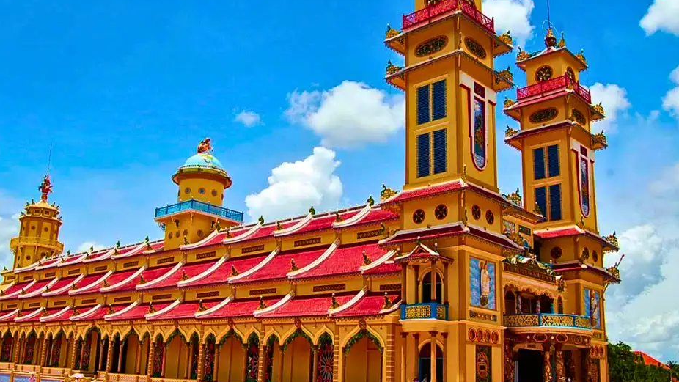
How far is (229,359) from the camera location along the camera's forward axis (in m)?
40.2

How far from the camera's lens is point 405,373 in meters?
29.8

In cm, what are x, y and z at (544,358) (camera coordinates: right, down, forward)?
(979, 800, 3261)

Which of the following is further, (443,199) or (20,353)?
(20,353)

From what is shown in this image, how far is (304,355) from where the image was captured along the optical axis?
36.6 metres

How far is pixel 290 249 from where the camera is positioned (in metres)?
42.2

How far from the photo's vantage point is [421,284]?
99.4ft

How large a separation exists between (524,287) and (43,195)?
60148 mm

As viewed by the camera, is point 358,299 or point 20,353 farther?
point 20,353

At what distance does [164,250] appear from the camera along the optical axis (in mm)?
51713

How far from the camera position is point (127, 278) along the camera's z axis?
51704 mm

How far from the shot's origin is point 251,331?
119ft

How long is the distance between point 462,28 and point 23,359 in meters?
45.0

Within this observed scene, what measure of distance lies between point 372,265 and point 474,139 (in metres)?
8.05

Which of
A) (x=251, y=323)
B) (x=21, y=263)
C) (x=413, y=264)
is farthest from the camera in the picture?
(x=21, y=263)

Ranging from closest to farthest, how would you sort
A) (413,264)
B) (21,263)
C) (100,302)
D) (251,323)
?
1. (413,264)
2. (251,323)
3. (100,302)
4. (21,263)

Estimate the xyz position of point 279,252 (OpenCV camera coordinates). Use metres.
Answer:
(-3.80, 3.92, 42.61)

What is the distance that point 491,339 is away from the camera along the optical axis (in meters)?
30.8

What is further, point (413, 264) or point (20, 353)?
point (20, 353)

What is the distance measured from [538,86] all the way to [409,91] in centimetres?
1231

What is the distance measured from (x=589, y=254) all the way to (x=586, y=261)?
0.84 meters

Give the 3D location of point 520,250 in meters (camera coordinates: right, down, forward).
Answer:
(8.69, 2.86, 32.79)

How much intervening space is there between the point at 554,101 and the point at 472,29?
1042 cm
